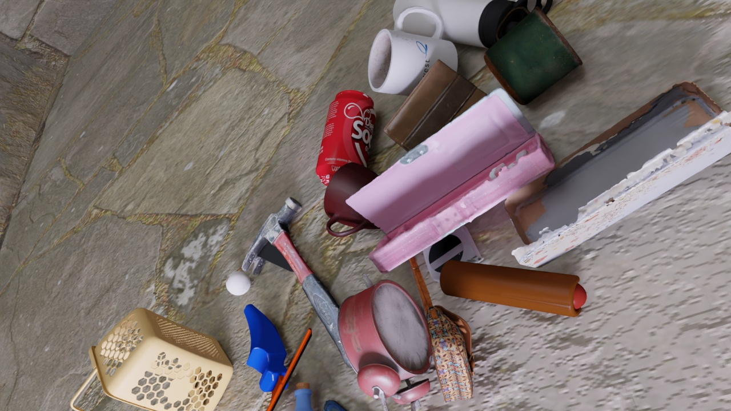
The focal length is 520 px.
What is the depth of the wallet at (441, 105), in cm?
68.4
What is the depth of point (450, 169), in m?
0.555
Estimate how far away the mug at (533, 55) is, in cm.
62.3
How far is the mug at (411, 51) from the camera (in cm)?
72.2
